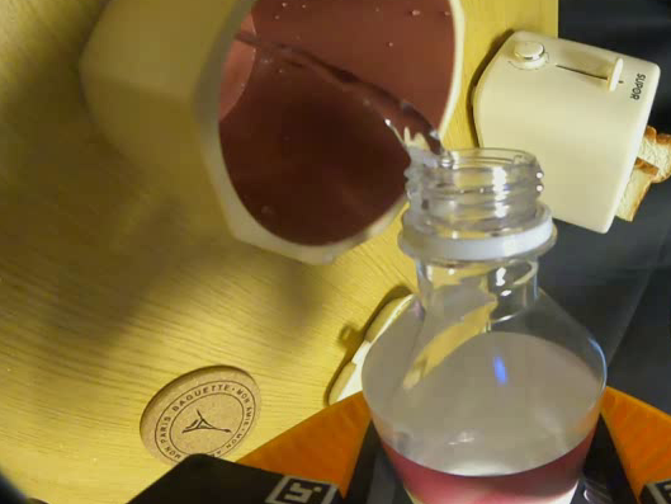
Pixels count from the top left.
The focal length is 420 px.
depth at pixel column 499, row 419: 8 centimeters
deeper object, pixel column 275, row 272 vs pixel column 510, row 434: Pixel column 275, row 272
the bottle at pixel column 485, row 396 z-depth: 8 centimeters
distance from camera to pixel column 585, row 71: 28 centimeters
